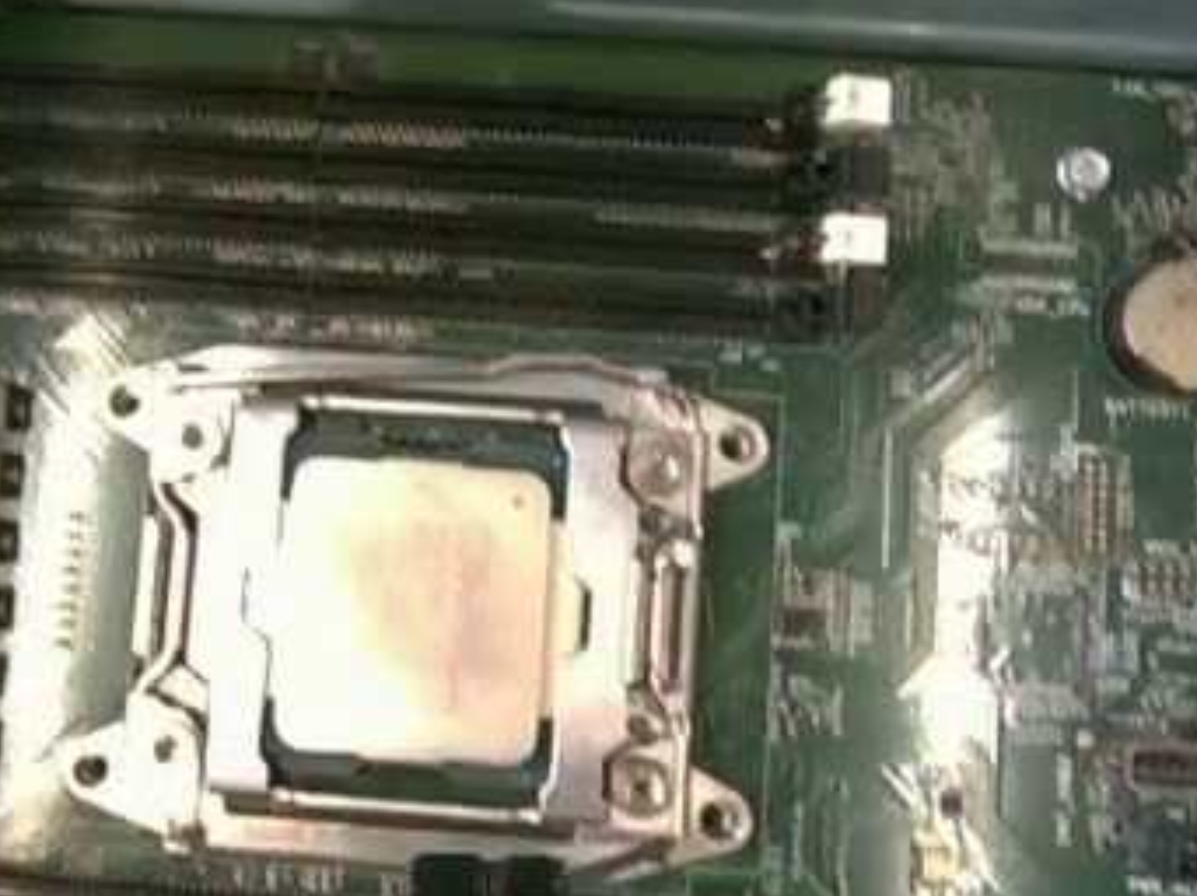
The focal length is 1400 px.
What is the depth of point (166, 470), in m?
0.21
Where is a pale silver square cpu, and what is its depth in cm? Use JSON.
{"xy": [411, 589], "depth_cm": 20.3}
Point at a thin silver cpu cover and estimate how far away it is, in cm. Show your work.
Pixel: (418, 400)
Edges: (387, 862), (418, 356)
Size in the image = √((418 - 387)² + (862 - 356)²) = 507 px
Real size ≈ 7.5 cm
Depth = focal length · real size / size in the image = 1400 · 7.5 / 507 = 20.7 cm
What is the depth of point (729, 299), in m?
0.21
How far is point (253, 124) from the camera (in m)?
0.22
